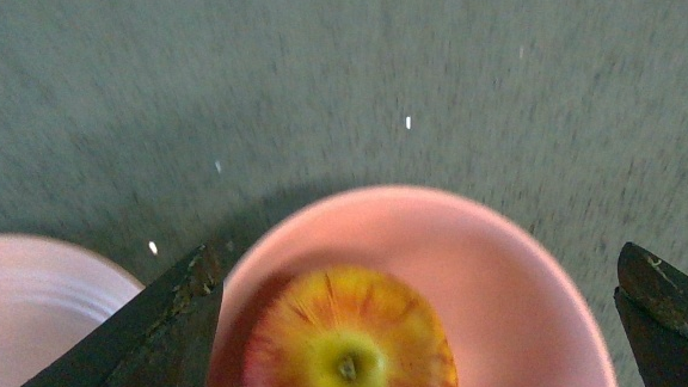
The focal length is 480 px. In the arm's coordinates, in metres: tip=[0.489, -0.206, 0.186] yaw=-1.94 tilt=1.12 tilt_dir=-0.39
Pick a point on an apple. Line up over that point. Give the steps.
Apple: at (350, 364)
Spot straight below the gripper: (385, 317)
Error right in the image ≈ -0.010 m
Error up in the image ≈ -0.013 m
Image right, in the arm's axes = (cos(yaw), sin(yaw)) = (cos(-1.94), sin(-1.94)) = (-0.361, -0.933)
Image up, in the arm's axes = (-sin(yaw), cos(yaw)) = (0.933, -0.361)
Move = error right × image right + error up × image up = -0.010 × (-0.361, -0.933) + (-0.013) × (0.933, -0.361) = (-0.009, 0.014) m
New position = tip + move = (0.489, -0.206) + (-0.009, 0.014) = (0.480, -0.192) m
Length of the move = √((-0.009)² + 0.014²) = 0.017 m
Lined up before moving (within 0.02 m)? 0.017 < 0.02, so yes
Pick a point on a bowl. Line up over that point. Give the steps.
Bowl: at (523, 299)
Spot straight below the gripper: (385, 317)
Error right in the image ≈ 0.053 m
Error up in the image ≈ 0.013 m
Image right, in the arm's axes = (cos(yaw), sin(yaw)) = (cos(-1.94), sin(-1.94)) = (-0.361, -0.933)
Image up, in the arm's axes = (-sin(yaw), cos(yaw)) = (0.933, -0.361)
Move = error right × image right + error up × image up = 0.053 × (-0.361, -0.933) + 0.013 × (0.933, -0.361) = (-0.007, -0.054) m
New position = tip + move = (0.489, -0.206) + (-0.007, -0.054) = (0.482, -0.260) m
Length of the move = √((-0.007)² + (-0.054)²) = 0.054 m
Lined up before moving (within 0.02 m)? 0.054 ≥ 0.02, so no
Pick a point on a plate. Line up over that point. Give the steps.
Plate: at (31, 306)
Spot straight below the gripper: (385, 317)
Error right in the image ≈ -0.139 m
Error up in the image ≈ 0.016 m
Image right, in the arm's axes = (cos(yaw), sin(yaw)) = (cos(-1.94), sin(-1.94)) = (-0.361, -0.933)
Image up, in the arm's axes = (-sin(yaw), cos(yaw)) = (0.933, -0.361)
Move = error right × image right + error up × image up = -0.139 × (-0.361, -0.933) + 0.016 × (0.933, -0.361) = (0.065, 0.124) m
New position = tip + move = (0.489, -0.206) + (0.065, 0.124) = (0.554, -0.082) m
Length of the move = √(0.065² + 0.124²) = 0.140 m
Lined up before moving (within 0.02 m)? 0.140 ≥ 0.02, so no
